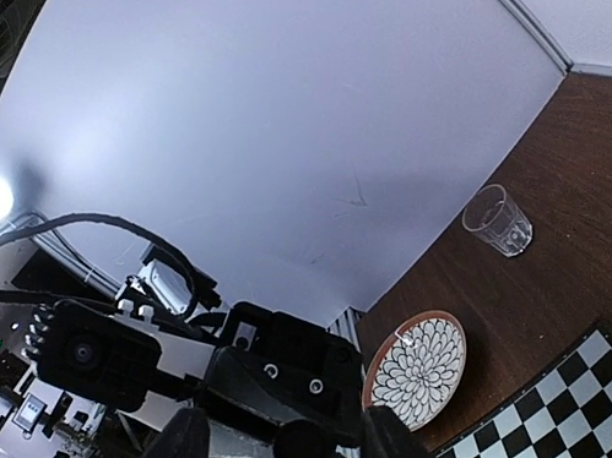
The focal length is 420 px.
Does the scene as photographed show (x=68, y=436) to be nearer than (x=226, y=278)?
No

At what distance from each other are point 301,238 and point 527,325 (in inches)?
19.33

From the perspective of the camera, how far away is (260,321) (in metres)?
0.197

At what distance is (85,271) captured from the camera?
857 millimetres

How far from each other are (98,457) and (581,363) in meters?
3.466

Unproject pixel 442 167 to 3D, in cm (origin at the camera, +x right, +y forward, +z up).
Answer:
(28.0, 81.7, 12.4)

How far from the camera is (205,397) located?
6.42 inches

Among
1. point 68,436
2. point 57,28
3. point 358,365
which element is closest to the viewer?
point 358,365

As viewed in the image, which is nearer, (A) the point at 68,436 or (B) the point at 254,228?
(B) the point at 254,228

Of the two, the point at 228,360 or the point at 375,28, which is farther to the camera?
the point at 375,28

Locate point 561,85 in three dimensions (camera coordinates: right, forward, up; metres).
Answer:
(0.515, 0.691, 0.278)

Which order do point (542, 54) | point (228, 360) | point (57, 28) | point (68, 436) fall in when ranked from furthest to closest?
point (68, 436) > point (542, 54) > point (57, 28) > point (228, 360)

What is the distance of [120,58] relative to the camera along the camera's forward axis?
694 mm

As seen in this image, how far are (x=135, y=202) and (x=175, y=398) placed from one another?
710 millimetres

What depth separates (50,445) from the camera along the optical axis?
265.5 centimetres

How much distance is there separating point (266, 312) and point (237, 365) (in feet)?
0.152

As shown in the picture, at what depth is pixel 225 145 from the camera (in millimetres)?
777

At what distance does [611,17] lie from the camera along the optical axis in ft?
1.555

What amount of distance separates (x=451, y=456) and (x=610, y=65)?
0.701 metres

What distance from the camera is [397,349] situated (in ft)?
2.188

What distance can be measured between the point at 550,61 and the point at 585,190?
38.6 cm

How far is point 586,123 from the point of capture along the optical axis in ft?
1.900

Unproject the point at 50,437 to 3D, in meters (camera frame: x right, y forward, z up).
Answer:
(-2.025, 2.642, -1.739)
